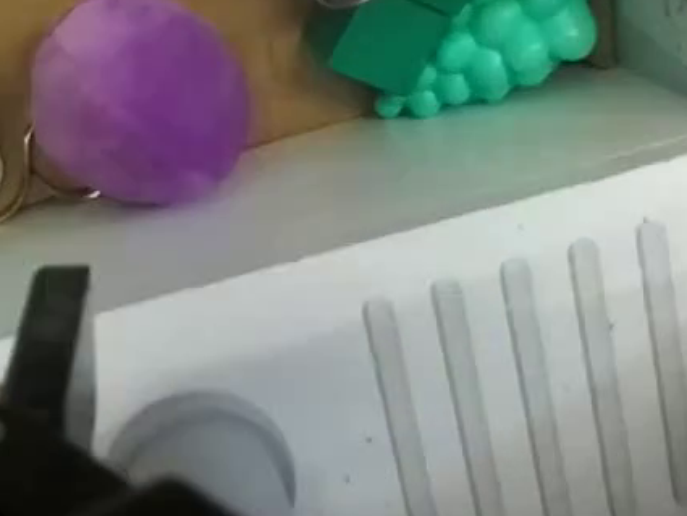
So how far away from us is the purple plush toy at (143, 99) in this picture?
34.0 cm
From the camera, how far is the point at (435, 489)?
33.4 cm
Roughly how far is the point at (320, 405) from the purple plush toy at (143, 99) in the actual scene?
10.2 cm
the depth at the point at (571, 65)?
39.6 cm
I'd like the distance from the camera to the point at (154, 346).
30.6 cm
